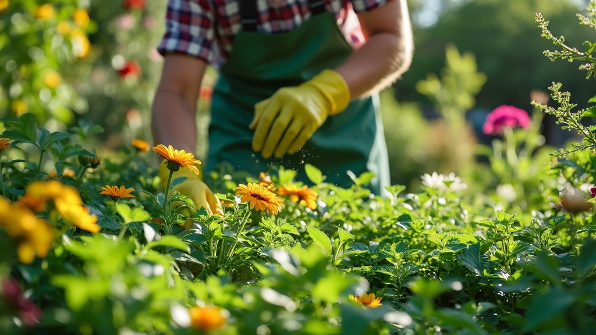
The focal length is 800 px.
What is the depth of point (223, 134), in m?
1.774
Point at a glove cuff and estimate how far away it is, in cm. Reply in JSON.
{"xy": [332, 89], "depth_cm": 159.5}
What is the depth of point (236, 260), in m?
1.107
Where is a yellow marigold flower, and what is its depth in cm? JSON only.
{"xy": [259, 198], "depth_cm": 111.0}
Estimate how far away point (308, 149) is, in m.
1.650
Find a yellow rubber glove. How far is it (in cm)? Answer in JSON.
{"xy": [297, 113], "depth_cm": 155.2}
